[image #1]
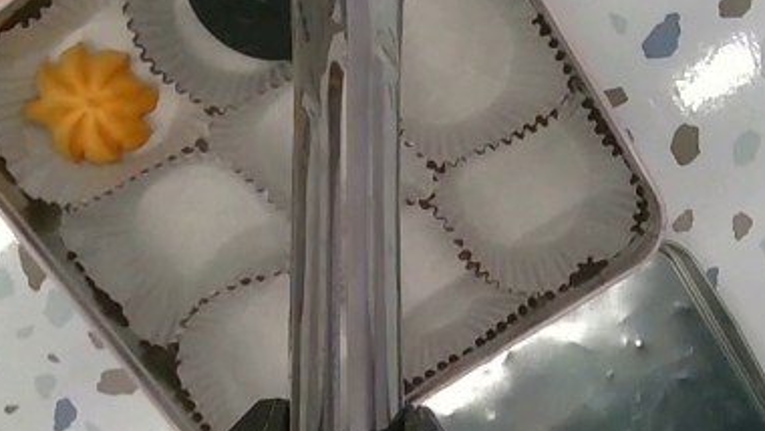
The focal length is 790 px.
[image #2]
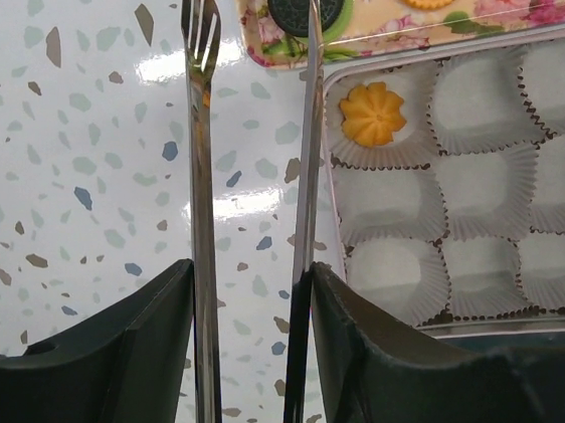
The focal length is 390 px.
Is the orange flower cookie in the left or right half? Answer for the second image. right
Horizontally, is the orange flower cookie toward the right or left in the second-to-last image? left
